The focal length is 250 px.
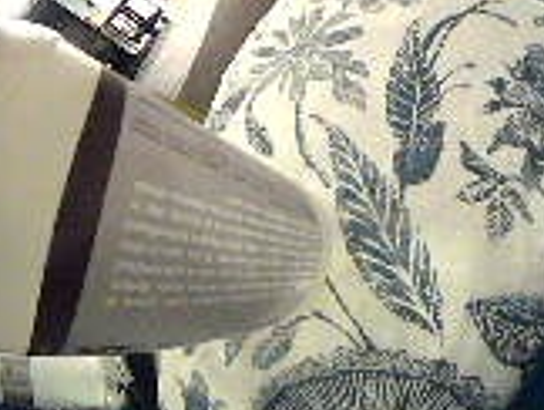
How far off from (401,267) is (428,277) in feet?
0.041

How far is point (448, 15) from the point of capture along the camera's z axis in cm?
11.2

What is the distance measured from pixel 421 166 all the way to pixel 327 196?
5.1 centimetres

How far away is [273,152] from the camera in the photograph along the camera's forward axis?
164 millimetres

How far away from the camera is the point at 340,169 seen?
134 mm

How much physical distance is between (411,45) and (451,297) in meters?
0.142

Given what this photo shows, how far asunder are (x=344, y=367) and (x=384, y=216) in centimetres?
7.3

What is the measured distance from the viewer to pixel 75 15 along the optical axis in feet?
6.823

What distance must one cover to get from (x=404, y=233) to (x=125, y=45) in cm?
420.1

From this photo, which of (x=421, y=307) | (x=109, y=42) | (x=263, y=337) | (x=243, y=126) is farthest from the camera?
(x=109, y=42)

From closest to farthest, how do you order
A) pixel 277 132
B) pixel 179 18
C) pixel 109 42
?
pixel 277 132 < pixel 109 42 < pixel 179 18

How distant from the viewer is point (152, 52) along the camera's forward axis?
2.909m

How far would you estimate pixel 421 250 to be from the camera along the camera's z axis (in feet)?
0.332

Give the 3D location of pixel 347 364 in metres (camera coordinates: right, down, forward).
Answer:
(0.034, 0.074, 0.105)

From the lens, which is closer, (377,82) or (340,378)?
(340,378)

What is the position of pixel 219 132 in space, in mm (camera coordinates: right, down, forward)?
(-44, -60, 204)

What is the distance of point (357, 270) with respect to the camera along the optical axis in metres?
0.115

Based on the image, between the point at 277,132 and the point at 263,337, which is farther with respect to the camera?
the point at 277,132

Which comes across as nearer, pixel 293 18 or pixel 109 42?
pixel 293 18

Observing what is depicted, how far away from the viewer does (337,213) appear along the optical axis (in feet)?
0.423

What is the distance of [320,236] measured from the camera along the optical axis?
0.361ft

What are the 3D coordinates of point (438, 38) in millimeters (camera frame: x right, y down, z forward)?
(102, -97, 114)

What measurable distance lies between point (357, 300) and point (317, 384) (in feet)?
0.153
